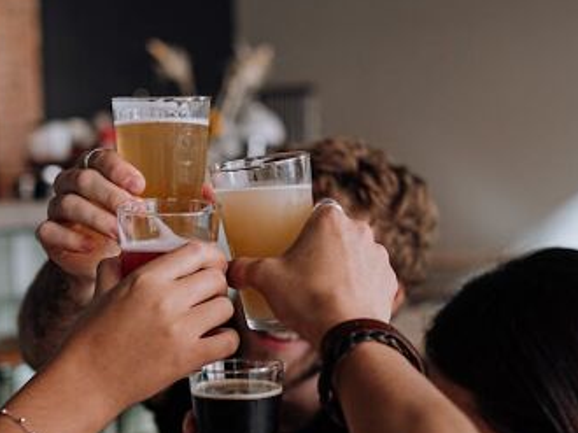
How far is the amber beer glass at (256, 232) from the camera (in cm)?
110.3
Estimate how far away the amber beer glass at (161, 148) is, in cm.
125.6
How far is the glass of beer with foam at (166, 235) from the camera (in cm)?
107.0
